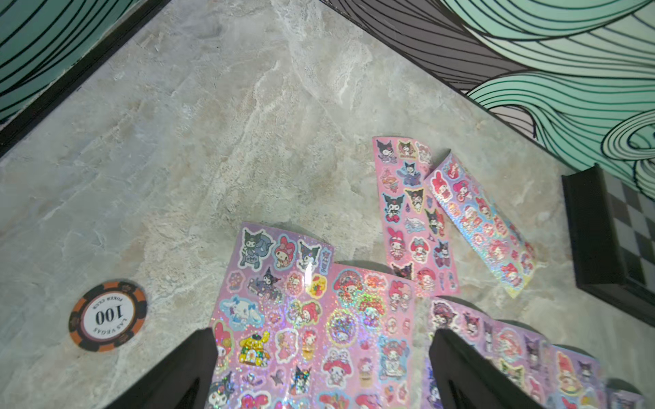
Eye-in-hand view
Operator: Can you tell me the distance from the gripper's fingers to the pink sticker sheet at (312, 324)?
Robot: Estimated at 108 millimeters.
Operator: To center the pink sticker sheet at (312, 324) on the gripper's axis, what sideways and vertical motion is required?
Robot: The gripper should go 9 millimeters to the left and 82 millimeters down.
